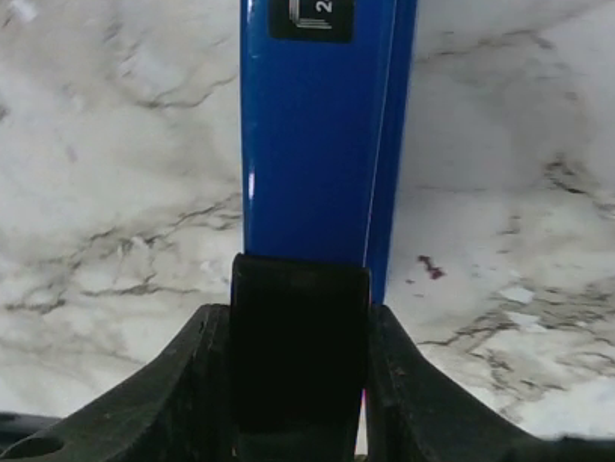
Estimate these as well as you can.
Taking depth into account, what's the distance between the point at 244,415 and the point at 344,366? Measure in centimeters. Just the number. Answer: 2.4
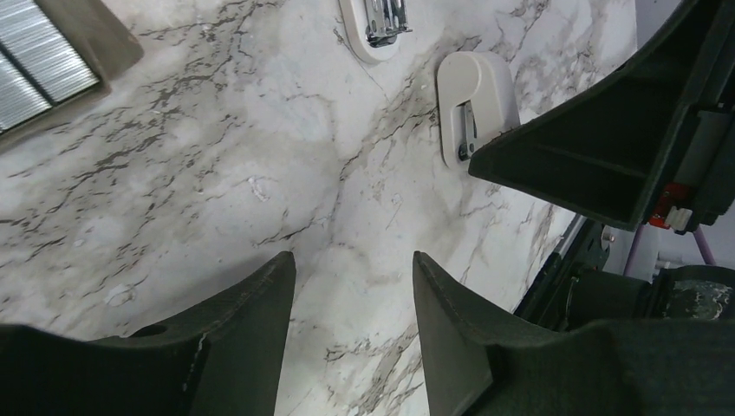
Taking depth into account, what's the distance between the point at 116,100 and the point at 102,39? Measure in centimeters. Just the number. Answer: 1.8
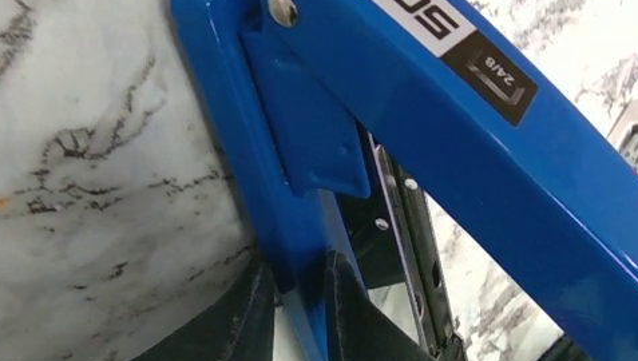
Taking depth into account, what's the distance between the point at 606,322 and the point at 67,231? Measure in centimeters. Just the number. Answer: 9.8
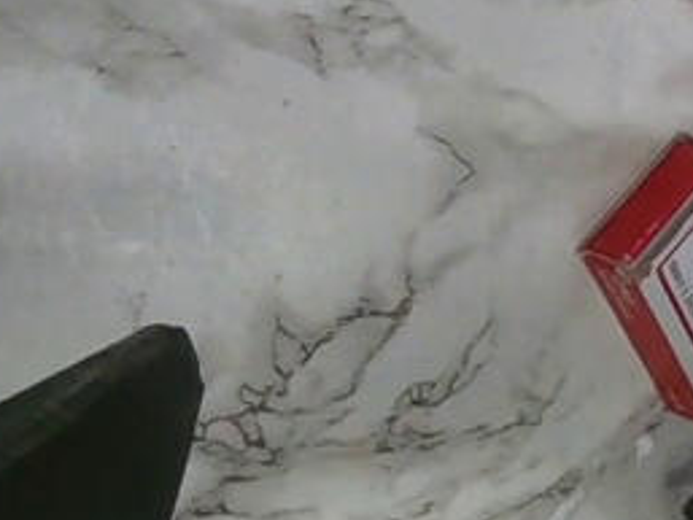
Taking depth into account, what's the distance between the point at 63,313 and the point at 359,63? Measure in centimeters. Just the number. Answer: 6.2
